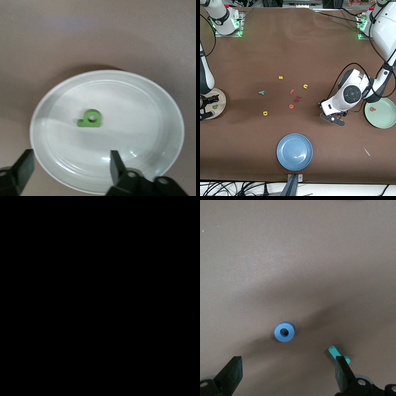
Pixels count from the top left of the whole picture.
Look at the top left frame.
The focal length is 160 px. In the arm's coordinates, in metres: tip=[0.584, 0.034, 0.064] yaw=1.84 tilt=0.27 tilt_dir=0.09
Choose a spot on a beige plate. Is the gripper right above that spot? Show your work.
Beige plate: at (164, 102)
Where the gripper would land: (77, 125)
Offset right in the image ~ 0.105 m
Offset up in the image ~ 0.042 m
Image right, in the arm's axes = (cos(yaw), sin(yaw)) = (cos(1.84), sin(1.84)) = (-0.266, 0.964)
Image up, in the arm's axes = (-sin(yaw), cos(yaw)) = (-0.964, -0.266)
Move = offset right * image right + offset up * image up = 0.105 * (-0.266, 0.964) + 0.042 * (-0.964, -0.266) = (-0.068, 0.090) m
New position = tip + move = (0.584, 0.034) + (-0.068, 0.090) = (0.516, 0.124) m
Distance to move = sqrt((-0.068)**2 + 0.090**2) = 0.113 m
Lined up (within 0.02 m)? 0.113 >= 0.02, so no
